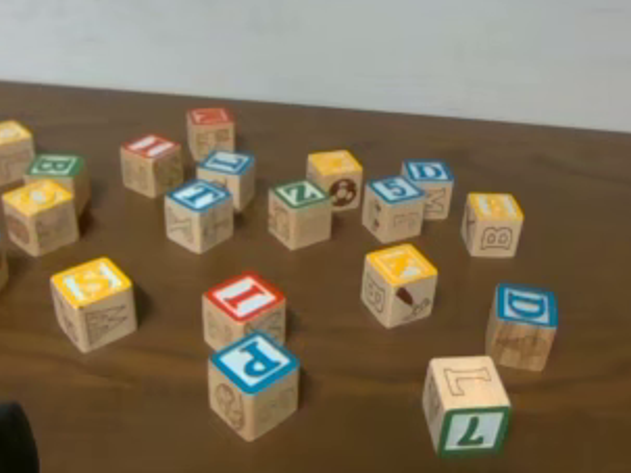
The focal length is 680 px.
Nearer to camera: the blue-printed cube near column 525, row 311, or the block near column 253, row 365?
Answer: The block.
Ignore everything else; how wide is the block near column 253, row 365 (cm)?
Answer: About 4.1 cm.
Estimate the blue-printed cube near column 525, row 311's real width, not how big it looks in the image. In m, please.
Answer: About 0.034 m.
